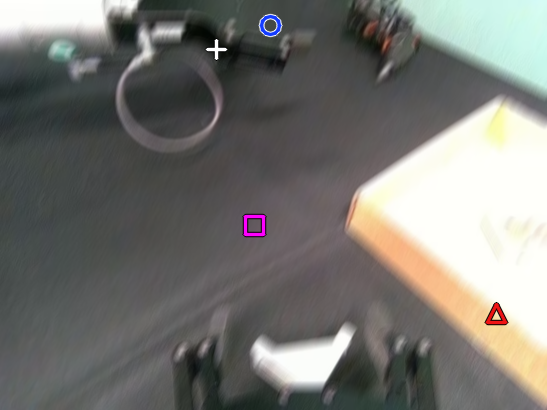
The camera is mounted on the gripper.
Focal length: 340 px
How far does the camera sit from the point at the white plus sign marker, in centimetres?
Roughly 25.3 cm.
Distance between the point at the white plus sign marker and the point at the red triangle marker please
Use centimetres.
That's roughly 25.3 cm.
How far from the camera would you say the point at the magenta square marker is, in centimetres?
Its depth is about 26.4 cm.
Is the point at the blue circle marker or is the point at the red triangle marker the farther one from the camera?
The point at the blue circle marker is the farther one.
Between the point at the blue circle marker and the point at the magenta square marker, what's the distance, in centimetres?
Roughly 36.0 cm.
